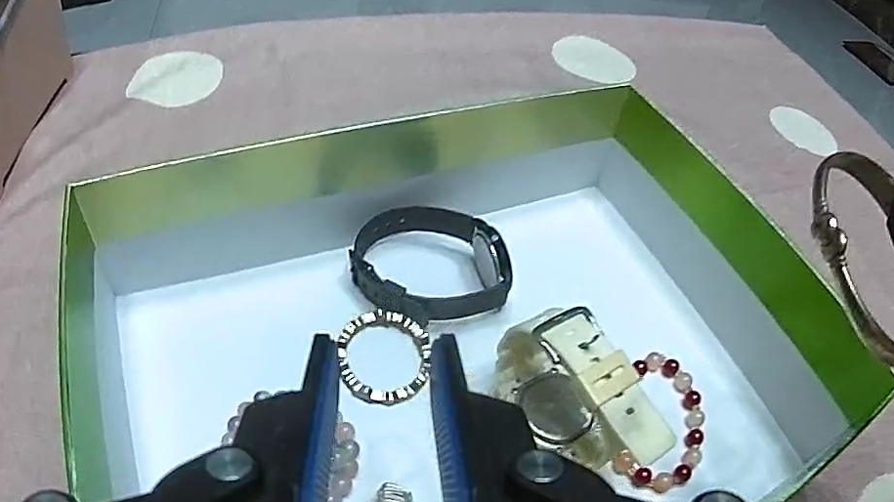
(1) If rows were numbered upward starting from the bottom edge, which of the black watch seen at 491,260 or the cream-strap watch seen at 584,400 would be in a higher-numbered row?
Solution: The black watch
(2) Would swinging the camera right bring the cream-strap watch seen at 584,400 closer to the middle of the image?
Solution: Yes
